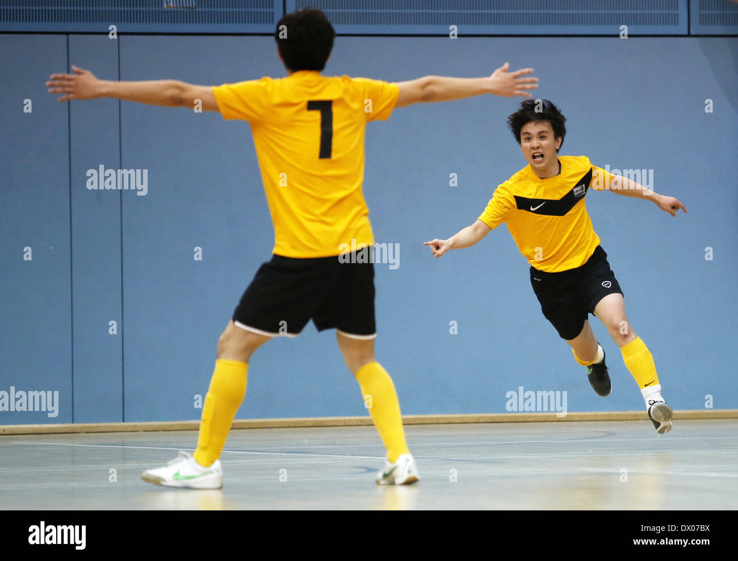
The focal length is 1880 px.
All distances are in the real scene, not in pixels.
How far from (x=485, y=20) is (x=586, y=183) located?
5.47 meters

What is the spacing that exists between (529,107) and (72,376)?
581 centimetres

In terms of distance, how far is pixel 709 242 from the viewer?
15.8 m

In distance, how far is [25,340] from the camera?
14820 millimetres

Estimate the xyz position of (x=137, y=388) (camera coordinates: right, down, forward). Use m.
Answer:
(-1.84, 0.86, 14.98)

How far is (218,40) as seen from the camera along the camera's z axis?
50.1 feet

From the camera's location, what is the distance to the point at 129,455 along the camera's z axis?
408 inches

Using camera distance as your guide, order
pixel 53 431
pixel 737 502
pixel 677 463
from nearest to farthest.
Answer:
pixel 737 502
pixel 677 463
pixel 53 431

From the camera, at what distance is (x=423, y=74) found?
15531mm

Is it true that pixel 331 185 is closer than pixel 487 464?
Yes

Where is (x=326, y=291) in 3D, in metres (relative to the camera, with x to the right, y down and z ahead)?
(-0.15, 0.04, 6.74)

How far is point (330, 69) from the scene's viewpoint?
50.7ft

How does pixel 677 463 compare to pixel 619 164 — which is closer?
pixel 677 463

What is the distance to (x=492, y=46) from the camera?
15.6 m

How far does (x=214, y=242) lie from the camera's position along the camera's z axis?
15133 mm

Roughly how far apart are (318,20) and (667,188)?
9.47 meters

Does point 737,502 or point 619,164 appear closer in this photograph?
point 737,502

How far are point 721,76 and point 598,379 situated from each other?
4.98 m

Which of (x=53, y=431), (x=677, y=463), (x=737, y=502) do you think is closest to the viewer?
(x=737, y=502)

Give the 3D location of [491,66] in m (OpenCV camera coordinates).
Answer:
(1.02, -1.78, 15.66)

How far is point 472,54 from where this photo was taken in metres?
15.6

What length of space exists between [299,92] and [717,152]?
965 cm

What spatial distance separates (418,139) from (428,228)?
2.45ft
